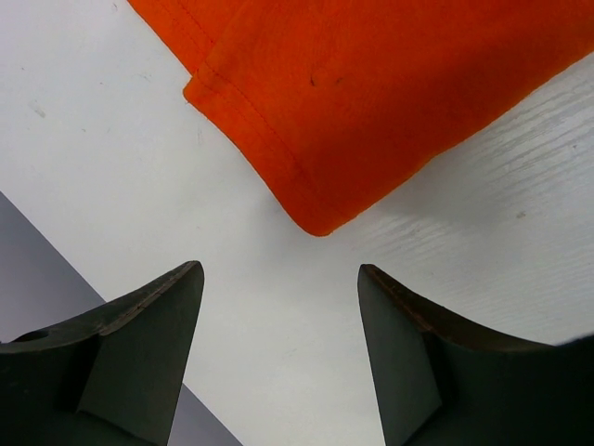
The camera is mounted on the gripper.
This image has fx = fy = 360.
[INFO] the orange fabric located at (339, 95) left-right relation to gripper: right
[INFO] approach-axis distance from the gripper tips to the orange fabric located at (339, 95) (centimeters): 5
